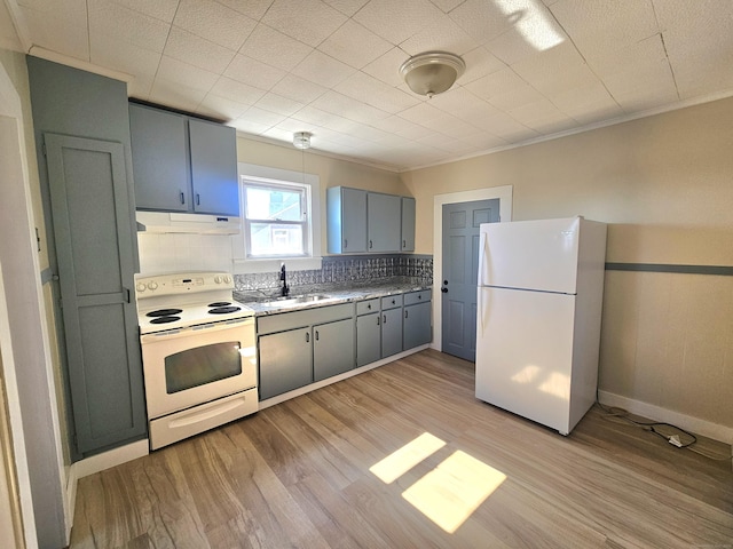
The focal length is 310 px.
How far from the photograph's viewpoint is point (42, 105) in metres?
1.66

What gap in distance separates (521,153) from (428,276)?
1772 mm

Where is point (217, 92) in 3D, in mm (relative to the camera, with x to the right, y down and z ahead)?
(-1018, -1244, 2105)

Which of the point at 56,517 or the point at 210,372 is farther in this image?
the point at 210,372

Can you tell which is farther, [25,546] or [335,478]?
[335,478]

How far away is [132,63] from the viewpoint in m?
1.76

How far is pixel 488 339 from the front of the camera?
2.67 metres

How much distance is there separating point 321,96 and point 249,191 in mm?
1351

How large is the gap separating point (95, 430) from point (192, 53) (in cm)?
230

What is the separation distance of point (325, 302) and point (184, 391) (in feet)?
4.28

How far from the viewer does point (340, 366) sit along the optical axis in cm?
315

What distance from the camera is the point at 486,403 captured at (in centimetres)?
274

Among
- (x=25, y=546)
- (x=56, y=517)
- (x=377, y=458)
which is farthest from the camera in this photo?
(x=377, y=458)

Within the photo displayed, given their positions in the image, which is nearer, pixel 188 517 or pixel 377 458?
pixel 188 517

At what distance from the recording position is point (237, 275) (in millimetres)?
3037

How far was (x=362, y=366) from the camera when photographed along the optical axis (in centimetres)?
337

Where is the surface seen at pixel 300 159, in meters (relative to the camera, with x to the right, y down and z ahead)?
(-0.72, -1.27, 3.40)

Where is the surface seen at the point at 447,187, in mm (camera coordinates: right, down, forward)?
(1008, -1094, 3859)

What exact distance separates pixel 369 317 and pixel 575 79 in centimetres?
256

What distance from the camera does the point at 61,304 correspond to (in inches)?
69.7

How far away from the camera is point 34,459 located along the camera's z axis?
1.35 meters

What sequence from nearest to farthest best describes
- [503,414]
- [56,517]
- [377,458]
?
[56,517]
[377,458]
[503,414]

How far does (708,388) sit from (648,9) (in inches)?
100
